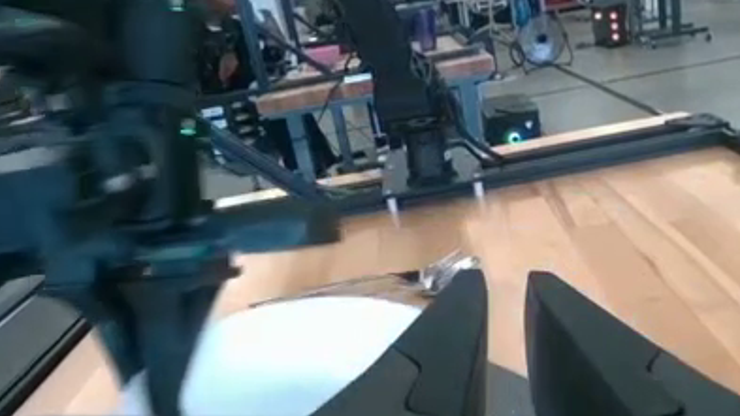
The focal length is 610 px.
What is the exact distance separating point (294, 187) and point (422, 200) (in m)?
0.168

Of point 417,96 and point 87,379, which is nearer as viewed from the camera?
point 87,379

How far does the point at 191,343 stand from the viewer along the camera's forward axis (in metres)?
0.282

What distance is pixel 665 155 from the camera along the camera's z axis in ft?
2.426

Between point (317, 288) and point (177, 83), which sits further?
point (317, 288)

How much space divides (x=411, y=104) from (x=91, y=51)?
0.464m

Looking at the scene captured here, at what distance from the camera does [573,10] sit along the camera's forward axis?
453.2 cm

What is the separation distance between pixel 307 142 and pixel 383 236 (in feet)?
4.512

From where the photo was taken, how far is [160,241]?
0.264 meters

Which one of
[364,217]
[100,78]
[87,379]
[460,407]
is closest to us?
[460,407]

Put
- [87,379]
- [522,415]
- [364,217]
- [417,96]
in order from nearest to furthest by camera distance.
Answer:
[522,415], [87,379], [417,96], [364,217]

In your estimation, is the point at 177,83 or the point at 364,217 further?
the point at 364,217

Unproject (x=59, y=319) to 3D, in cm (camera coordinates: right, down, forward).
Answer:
(-31.4, 11.3, 66.9)

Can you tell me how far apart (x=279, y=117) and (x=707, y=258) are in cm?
167.2

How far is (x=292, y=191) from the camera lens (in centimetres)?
81.0

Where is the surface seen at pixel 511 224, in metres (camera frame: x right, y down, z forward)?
(0.154, 0.018, 0.651)

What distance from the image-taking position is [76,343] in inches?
24.73

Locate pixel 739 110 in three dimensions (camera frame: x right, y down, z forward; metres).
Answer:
(1.970, -0.525, 3.036)

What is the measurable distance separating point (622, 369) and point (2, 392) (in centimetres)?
60.2

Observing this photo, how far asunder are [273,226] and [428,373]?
0.202 metres

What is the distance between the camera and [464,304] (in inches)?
3.47

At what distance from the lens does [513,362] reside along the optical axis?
425mm

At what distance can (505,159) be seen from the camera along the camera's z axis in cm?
80.2
